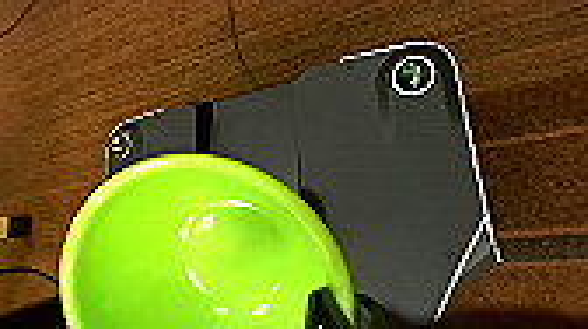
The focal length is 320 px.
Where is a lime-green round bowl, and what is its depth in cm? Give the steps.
Location: (201, 250)
Opposite edges: (68, 241), (330, 241)
Apparent span = 330 - 68 = 262 px
Physical span: about 11.9 cm
Depth = focal length * physical span / apparent span = 320 * 11.9 / 262 = 14.5 cm
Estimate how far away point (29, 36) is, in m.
1.068
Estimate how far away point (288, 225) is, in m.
0.154
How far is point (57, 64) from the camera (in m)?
1.021
